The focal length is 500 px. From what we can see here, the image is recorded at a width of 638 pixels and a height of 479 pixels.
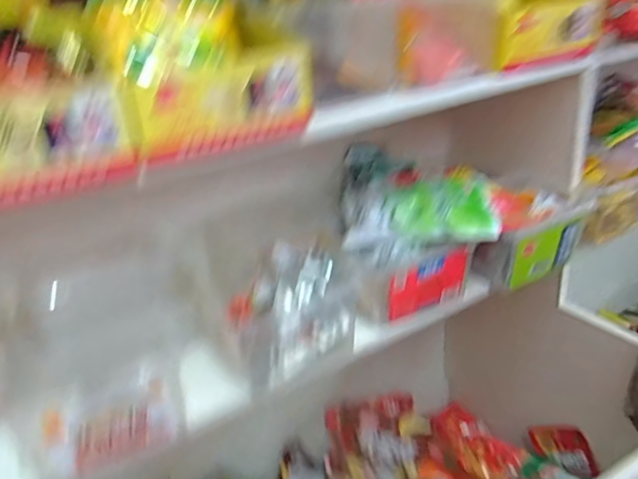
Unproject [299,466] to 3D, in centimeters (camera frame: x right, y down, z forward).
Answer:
(-4.4, 51.4, 113.1)

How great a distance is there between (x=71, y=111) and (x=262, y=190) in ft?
1.683

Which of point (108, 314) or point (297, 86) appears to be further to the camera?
point (108, 314)

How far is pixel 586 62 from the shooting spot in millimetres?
756

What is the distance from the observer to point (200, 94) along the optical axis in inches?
18.75

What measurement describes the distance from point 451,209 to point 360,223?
13.3 cm

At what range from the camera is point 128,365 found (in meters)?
0.713

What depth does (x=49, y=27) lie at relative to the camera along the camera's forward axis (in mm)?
559

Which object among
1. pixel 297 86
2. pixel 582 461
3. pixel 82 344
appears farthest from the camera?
pixel 582 461

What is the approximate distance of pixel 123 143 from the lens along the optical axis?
0.447 meters

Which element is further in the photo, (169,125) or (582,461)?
(582,461)

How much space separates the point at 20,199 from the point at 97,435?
0.927 feet

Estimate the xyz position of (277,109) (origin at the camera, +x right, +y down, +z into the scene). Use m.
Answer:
(-0.044, -0.137, 0.523)

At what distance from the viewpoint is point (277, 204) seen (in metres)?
0.928

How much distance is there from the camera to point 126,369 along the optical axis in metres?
0.710

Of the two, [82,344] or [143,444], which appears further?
[82,344]

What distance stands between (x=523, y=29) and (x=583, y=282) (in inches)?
55.52

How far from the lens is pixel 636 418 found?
2.767ft

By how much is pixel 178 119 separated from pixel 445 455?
886 mm

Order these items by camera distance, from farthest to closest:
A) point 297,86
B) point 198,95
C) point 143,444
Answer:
1. point 143,444
2. point 297,86
3. point 198,95

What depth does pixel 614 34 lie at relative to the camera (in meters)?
0.739

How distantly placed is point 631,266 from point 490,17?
1471 millimetres

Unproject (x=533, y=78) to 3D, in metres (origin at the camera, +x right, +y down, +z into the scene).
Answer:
(0.303, -0.229, 0.723)
